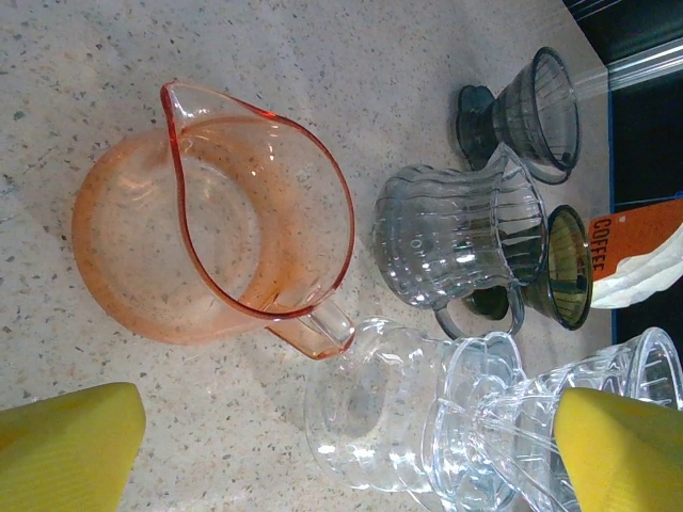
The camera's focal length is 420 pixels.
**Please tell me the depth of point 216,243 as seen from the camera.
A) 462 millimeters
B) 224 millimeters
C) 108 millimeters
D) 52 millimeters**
B

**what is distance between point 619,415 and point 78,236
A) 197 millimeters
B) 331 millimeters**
A

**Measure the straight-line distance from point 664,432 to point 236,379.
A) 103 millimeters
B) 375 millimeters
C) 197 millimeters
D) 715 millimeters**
C

